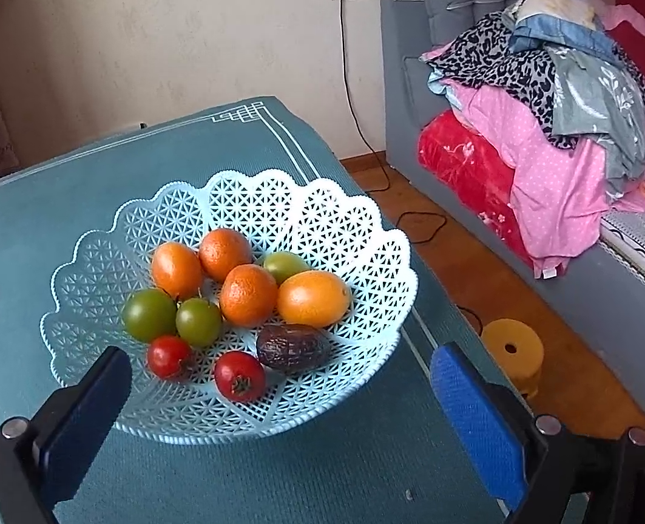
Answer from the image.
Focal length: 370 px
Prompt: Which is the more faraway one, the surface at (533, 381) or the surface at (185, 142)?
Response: The surface at (533, 381).

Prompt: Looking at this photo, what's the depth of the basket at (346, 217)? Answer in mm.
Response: 259 mm.

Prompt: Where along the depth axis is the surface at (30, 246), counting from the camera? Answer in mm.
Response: 318 mm.

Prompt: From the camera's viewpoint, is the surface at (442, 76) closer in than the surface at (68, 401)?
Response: No.

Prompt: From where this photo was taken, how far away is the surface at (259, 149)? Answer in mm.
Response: 427 mm.

